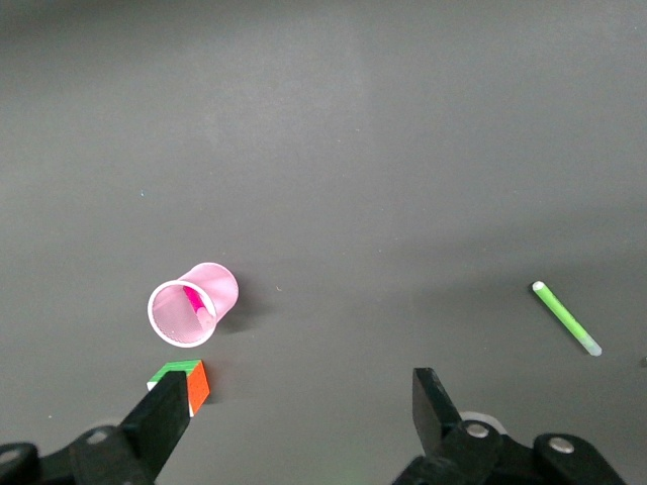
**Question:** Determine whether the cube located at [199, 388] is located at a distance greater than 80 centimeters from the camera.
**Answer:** no

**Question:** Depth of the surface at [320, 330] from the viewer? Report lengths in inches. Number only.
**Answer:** 22.8

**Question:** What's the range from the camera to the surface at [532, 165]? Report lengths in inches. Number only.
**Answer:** 19.3

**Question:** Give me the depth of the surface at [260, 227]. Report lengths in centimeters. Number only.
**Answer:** 55.3

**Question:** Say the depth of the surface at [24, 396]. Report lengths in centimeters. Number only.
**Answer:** 67.3

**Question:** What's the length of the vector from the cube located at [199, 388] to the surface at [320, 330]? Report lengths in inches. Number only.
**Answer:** 8.2

